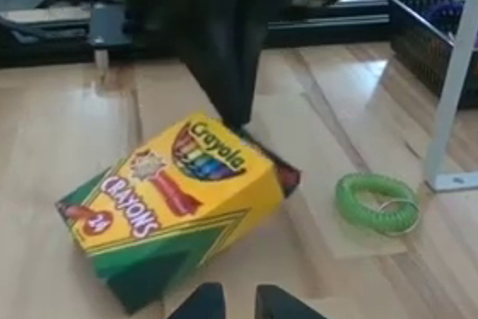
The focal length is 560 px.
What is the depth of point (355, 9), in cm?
57.1
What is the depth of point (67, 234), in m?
0.317
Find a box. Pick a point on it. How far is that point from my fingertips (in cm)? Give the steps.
Where the fingertips would meet: at (248, 304), depth ~ 10.9 cm
Box: at (197, 186), depth ~ 27.0 cm
Ahead = object depth - fingertip depth = 27.0 - 10.9 = 16.1 cm
Right of the fingertips ~ -0.9 cm
Down from the fingertips ~ -3.0 cm
Distance = sqrt(ahead**2 + right**2 + down**2) = sqrt(16.1**2 + (-0.9)**2 + (-3.0)**2) = 16.4 cm
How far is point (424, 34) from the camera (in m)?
0.446
